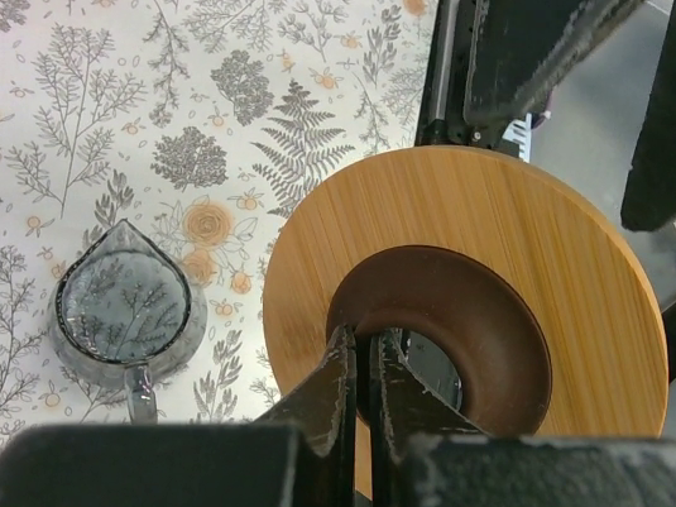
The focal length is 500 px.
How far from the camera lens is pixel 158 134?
43.9 cm

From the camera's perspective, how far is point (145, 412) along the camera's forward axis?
12.73 inches

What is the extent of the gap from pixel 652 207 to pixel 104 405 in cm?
38.3

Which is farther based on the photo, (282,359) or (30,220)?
(30,220)

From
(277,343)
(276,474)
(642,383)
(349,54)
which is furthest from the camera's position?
(349,54)

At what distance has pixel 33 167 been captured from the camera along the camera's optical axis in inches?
15.81

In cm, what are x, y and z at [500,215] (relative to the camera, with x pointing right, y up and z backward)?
(4.0, 0.9, -11.9)

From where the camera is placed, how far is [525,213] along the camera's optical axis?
4.57 inches

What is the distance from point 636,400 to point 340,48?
48.4 cm

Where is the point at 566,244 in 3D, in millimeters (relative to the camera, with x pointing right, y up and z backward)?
(54, 2, -113)

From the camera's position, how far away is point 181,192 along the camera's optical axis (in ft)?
1.428

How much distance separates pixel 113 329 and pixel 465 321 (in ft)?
1.125

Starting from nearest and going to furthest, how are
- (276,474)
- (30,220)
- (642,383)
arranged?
(276,474) → (642,383) → (30,220)

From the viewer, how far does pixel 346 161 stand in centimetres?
49.7

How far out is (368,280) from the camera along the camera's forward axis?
0.141 m

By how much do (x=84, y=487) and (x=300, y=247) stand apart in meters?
0.125

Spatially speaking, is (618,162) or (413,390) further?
(618,162)

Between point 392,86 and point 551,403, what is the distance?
46.6 centimetres

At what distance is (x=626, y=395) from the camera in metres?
0.114

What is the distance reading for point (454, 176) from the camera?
124 millimetres

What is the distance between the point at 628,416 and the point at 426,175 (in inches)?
3.09

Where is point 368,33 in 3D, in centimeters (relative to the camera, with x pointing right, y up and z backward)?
(3.3, 23.6, -53.9)

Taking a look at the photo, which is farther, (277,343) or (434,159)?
(277,343)
